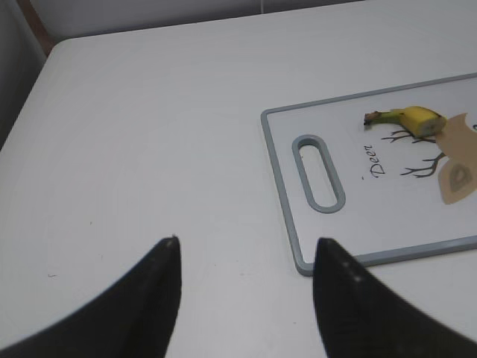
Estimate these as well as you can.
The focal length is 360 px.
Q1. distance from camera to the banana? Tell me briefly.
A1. The picture puts the banana at a depth of 0.405m.

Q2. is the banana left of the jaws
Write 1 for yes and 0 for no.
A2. 0

